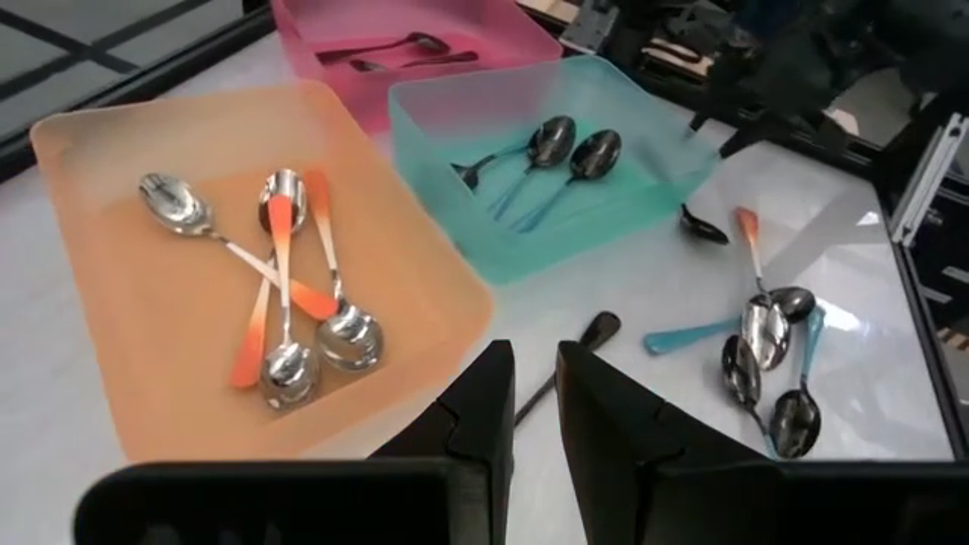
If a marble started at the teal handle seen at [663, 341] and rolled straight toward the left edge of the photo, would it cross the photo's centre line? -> Yes.
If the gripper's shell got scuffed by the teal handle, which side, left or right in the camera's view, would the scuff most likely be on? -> Right.
